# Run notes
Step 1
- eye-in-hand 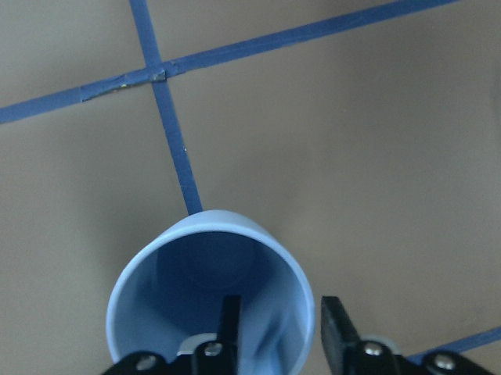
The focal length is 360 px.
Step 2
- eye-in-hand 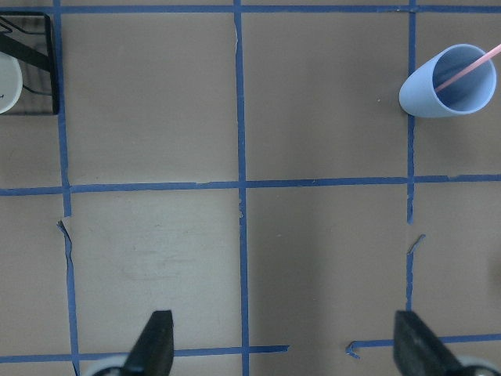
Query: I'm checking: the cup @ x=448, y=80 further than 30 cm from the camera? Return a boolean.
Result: True
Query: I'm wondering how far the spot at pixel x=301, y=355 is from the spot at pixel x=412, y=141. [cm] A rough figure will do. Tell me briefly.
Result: roughly 35 cm
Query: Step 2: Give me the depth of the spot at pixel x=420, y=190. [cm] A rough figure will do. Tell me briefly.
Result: Looks like 52 cm.
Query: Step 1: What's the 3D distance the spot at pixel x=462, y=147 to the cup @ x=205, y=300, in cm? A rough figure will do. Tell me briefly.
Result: Best guess: 20 cm.
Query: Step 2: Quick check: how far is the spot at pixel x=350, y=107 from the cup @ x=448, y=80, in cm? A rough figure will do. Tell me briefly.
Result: Close to 13 cm.
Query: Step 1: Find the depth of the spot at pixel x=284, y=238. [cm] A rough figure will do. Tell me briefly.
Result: 25 cm from the camera.
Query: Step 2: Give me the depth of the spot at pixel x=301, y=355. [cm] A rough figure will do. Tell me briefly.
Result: Roughly 53 cm from the viewpoint.
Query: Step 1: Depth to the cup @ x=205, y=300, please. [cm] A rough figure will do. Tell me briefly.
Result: About 23 cm from the camera.
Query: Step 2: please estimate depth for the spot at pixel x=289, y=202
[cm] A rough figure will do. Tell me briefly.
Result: Close to 51 cm.
